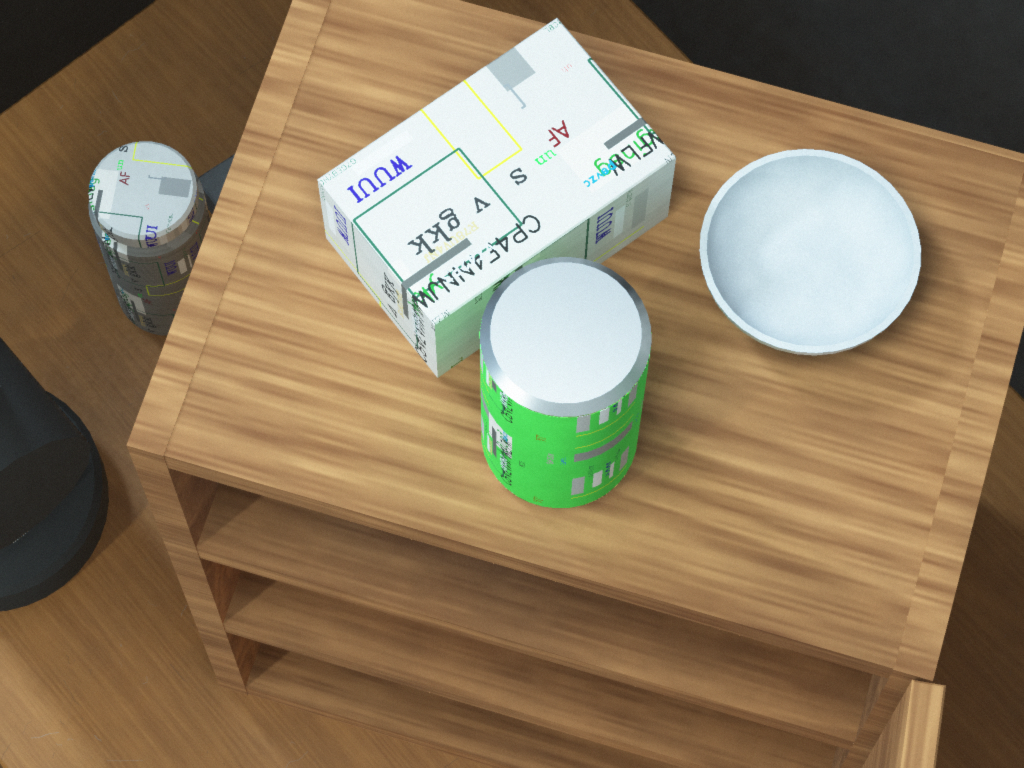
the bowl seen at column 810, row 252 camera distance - 1.19 meters.
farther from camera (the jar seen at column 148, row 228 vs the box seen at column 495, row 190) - The jar.
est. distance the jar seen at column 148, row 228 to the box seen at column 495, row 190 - 0.41 meters.
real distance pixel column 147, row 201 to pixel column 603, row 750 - 0.39 meters.
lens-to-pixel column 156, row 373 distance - 1.17 meters.
